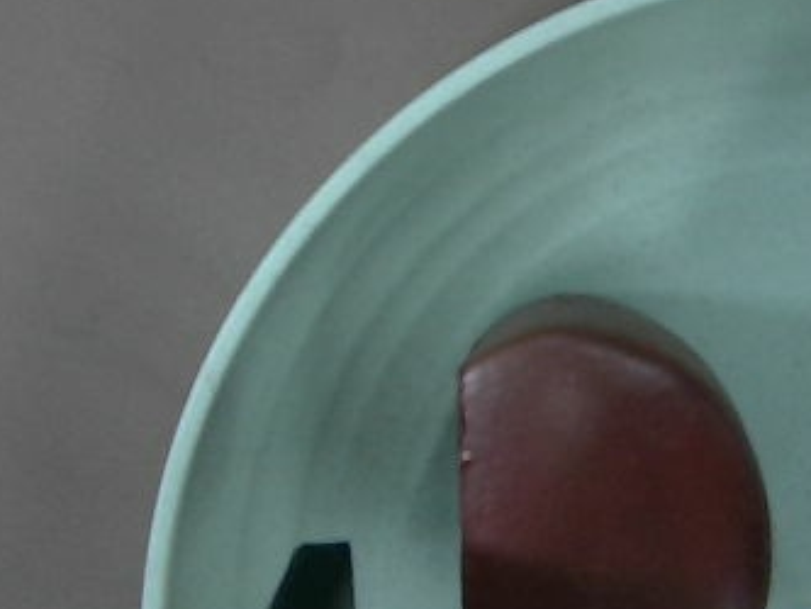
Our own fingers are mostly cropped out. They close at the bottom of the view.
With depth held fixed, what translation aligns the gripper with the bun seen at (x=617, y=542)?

left: 0 cm, up: 1 cm

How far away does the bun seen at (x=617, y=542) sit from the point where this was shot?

15 cm

